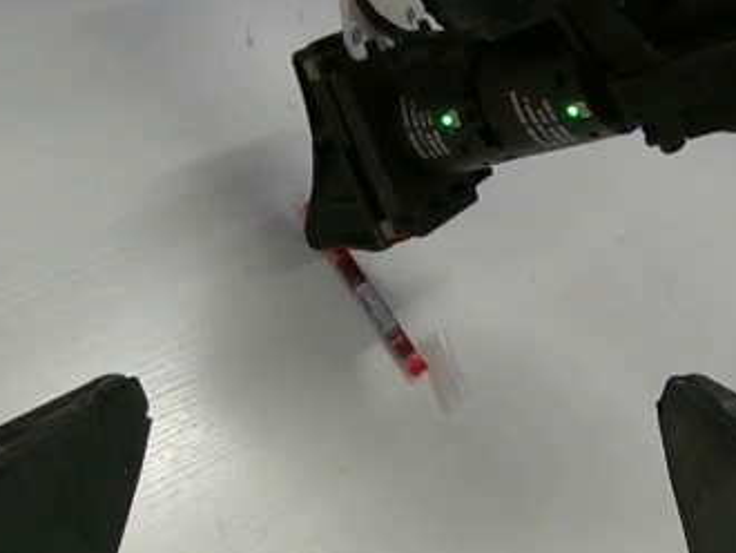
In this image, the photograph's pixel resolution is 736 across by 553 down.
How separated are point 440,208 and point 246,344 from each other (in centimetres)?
12.0

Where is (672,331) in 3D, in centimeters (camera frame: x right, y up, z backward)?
(19.4, -3.5, -54.2)

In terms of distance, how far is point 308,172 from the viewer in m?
0.511

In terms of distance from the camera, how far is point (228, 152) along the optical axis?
1.641ft

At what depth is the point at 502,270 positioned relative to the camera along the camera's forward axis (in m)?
0.522

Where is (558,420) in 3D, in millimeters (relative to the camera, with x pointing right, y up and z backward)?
(107, -81, -482)

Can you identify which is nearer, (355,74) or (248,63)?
(355,74)

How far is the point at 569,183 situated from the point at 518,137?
245mm

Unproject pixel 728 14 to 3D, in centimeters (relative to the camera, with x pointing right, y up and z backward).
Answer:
(11.7, 8.5, -27.5)

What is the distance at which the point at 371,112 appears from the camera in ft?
1.254

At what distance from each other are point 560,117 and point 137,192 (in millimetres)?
240

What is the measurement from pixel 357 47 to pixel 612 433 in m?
0.261

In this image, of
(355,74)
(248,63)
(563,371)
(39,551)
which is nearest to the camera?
(39,551)

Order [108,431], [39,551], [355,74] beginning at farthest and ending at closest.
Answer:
[355,74] → [108,431] → [39,551]

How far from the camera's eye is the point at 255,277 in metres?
0.466

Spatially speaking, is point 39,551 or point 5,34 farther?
point 5,34

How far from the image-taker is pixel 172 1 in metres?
0.542

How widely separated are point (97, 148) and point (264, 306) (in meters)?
0.123

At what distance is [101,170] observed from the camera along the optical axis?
46.9 cm

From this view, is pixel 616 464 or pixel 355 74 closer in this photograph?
pixel 355 74

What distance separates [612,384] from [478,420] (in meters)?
0.095

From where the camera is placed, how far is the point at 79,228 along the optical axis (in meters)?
0.448

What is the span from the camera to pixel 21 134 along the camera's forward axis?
0.464 metres
